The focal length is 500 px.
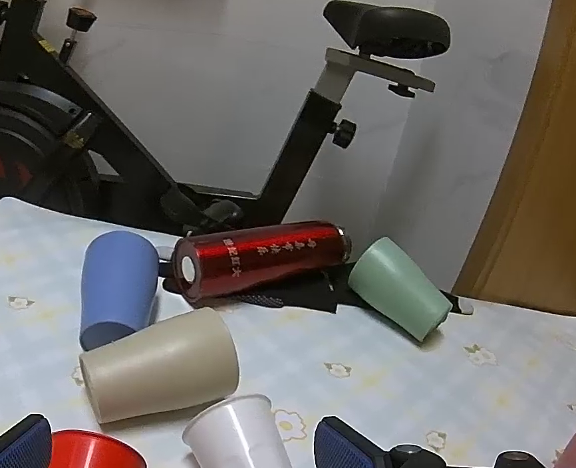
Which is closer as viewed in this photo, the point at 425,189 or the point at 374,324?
the point at 374,324

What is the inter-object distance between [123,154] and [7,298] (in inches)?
22.03

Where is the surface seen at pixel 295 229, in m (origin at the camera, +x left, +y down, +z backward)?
(-0.008, -0.005, -0.526)

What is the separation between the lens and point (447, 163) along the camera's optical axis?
0.888 meters

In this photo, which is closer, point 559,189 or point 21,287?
point 21,287

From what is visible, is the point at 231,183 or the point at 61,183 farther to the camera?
the point at 231,183

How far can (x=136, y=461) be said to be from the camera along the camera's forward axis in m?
0.244

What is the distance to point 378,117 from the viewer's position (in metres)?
1.194

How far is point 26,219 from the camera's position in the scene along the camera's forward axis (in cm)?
54.3

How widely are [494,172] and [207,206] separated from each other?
1.548ft

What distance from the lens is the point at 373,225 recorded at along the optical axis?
1.315 metres

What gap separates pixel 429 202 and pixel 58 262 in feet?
2.301

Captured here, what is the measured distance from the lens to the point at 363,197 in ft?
4.221

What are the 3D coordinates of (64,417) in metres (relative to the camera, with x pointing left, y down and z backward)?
(0.156, 0.129, -0.310)

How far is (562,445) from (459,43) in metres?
0.754

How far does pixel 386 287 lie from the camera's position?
512mm

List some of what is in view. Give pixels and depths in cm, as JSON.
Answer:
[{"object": "beige cup", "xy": [161, 365], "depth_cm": 31.1}, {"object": "green cup", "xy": [400, 289], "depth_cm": 50.7}, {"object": "black cloth", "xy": [297, 299], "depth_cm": 51.4}, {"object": "red metal bottle", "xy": [261, 259], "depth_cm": 48.4}, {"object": "white cup", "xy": [244, 459], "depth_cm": 27.0}, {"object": "exercise bike", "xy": [71, 123], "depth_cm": 85.3}]

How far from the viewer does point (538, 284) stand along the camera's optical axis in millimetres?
667
